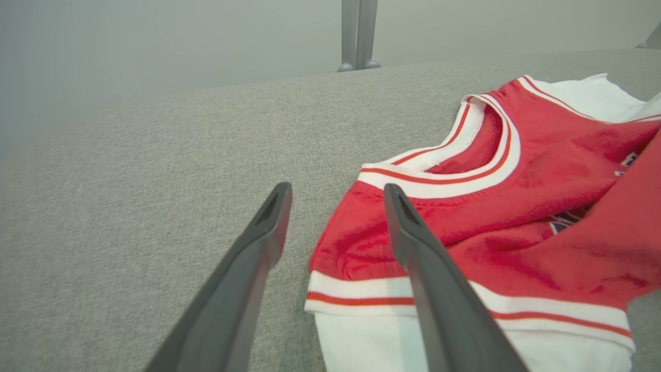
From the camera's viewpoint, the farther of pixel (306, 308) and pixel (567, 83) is pixel (567, 83).
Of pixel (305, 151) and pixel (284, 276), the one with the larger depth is pixel (305, 151).
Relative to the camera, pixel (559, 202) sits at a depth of 13 centimetres.
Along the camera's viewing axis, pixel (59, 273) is 15 centimetres out.
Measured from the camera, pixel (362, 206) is 15 centimetres away.
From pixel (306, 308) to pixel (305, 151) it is 12 centimetres.
